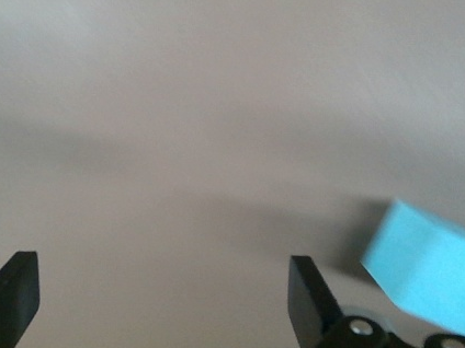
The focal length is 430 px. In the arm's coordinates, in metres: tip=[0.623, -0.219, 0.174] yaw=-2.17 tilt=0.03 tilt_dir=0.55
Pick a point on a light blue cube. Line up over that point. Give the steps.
Light blue cube: pixel (437, 266)
Where the gripper would land: (185, 177)
Error right in the image ≈ 0.168 m
Error up in the image ≈ -0.047 m
Image right, in the arm's axes = (cos(yaw), sin(yaw)) = (cos(-2.17), sin(-2.17)) = (-0.564, -0.826)
Image up, in the arm's axes = (-sin(yaw), cos(yaw)) = (0.826, -0.564)
Move = error right · image right + error up · image up = 0.168 · (-0.564, -0.826) + (-0.047) · (0.826, -0.564) = (-0.134, -0.112) m
Target = tip + move = (0.623, -0.219) + (-0.134, -0.112) = (0.489, -0.331) m
Length of the move = √((-0.134)² + (-0.112)²) = 0.175 m
Already lined up (within 0.02 m)? 0.175 ≥ 0.02, so no
